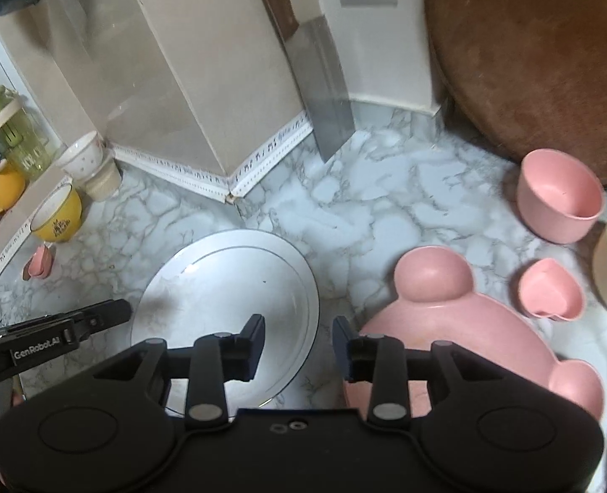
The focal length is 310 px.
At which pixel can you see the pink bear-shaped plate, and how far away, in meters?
(474, 341), 0.233 meters

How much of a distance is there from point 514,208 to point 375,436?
1.193ft

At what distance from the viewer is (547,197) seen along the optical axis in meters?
0.302

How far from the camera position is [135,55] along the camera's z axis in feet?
0.803

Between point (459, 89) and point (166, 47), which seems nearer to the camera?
point (166, 47)

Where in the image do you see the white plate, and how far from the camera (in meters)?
(221, 295), 0.321 meters

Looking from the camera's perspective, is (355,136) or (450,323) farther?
(355,136)

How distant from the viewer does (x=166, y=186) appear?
18.29 inches

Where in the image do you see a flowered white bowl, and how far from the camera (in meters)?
(81,157), 0.467 meters

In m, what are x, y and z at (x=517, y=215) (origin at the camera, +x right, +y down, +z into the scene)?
(0.252, -0.037, 0.305)

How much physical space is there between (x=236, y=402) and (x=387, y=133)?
0.410 meters

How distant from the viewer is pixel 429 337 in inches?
9.75

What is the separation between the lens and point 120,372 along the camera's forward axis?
2.88 inches

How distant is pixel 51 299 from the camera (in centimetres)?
41.7

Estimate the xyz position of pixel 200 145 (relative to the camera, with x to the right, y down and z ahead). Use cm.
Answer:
(-11.3, -11.1, 32.0)

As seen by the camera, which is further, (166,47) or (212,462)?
(166,47)

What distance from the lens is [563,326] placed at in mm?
216

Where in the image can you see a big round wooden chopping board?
(536, 56)

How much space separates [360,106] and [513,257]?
11.98 inches

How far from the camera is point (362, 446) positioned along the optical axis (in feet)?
0.157

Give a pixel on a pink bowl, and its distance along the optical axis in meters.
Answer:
[562, 198], 0.292 meters

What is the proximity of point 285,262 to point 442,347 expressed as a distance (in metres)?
0.238

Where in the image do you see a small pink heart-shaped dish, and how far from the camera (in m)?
[551, 291], 0.237 m
